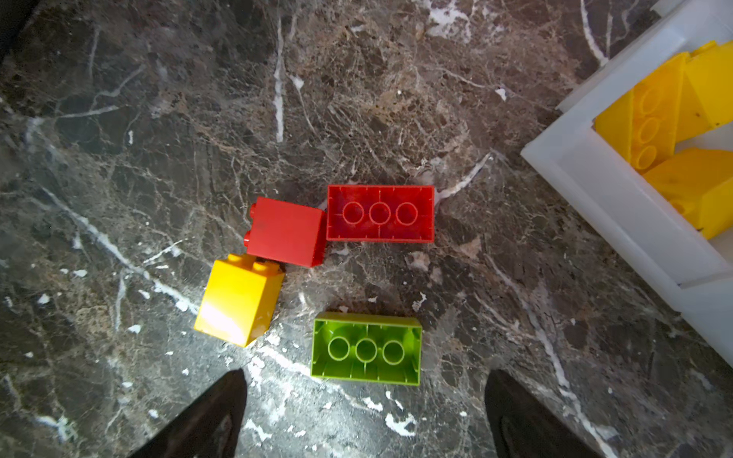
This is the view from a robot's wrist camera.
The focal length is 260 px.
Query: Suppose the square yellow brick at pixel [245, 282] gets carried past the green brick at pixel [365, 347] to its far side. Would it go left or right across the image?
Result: Right.
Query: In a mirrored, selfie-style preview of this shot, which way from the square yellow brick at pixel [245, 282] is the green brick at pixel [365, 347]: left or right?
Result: Left.
